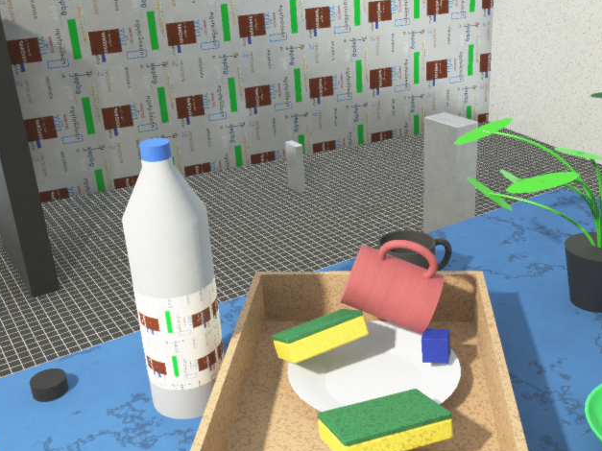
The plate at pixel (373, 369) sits 87.1 centimetres from the camera.
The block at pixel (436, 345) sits 83.2 centimetres from the camera.
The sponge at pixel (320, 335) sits 83.2 centimetres from the camera.
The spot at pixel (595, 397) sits 76.0 centimetres from the camera.
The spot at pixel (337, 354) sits 90.0 centimetres from the camera.
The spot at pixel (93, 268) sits 260.8 centimetres from the camera.
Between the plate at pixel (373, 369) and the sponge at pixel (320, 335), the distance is 8.9 centimetres.
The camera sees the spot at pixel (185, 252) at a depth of 74.4 centimetres.
